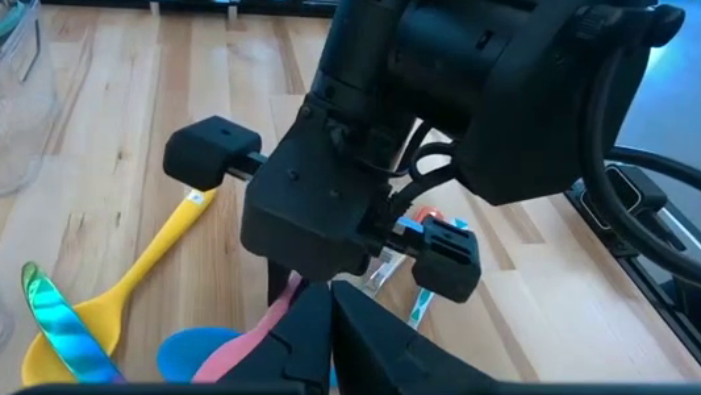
Depth aside, aligning with the shiny teal spoon seen at <67, 333> needs a move of fourteen centimetres to the left and nine centimetres down.
The forward distance from the fingertips along the tool axis to the yellow spoon seen at <146, 267> is seventeen centimetres.
Measured sideways from the fingers, the position of the yellow spoon seen at <146, 267> is eleven centimetres to the left.
The fingertips would draw even with the shiny teal spoon seen at <67, 333> after a forward move of eleven centimetres.
